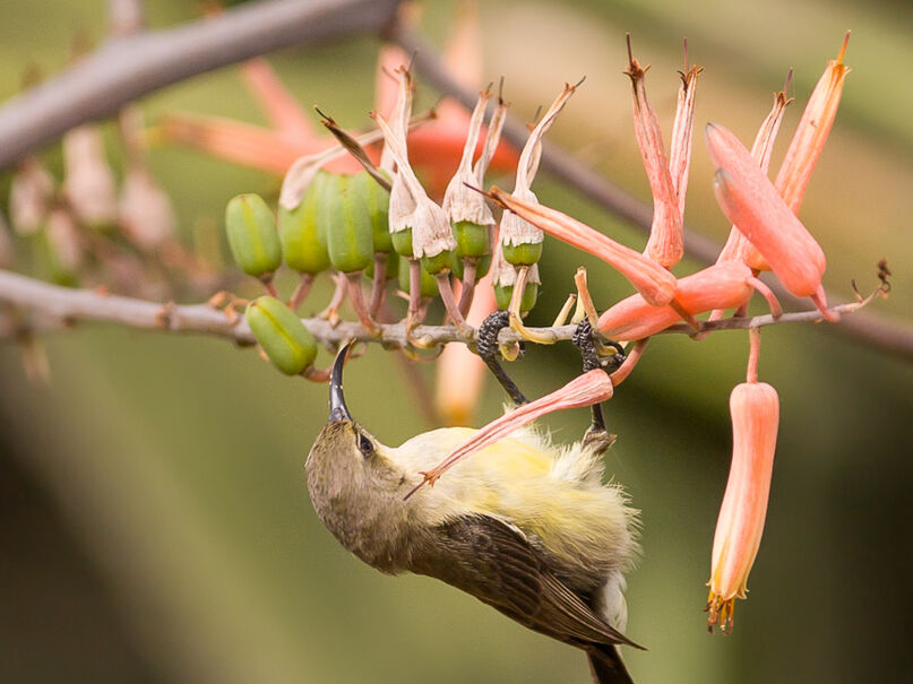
- Report the depth value at the sunbird. Answer in cm.
- Approx. 41.1 cm
- Let me check the distance from the sunbird at (490, 526) to the aloe flower cluster at (517, 245). Answer in cm.
- Approx. 11.8 cm
- The pink tubular flower at (743, 498) or the spot at pixel (66, 256), which one's closer?
- The pink tubular flower at (743, 498)
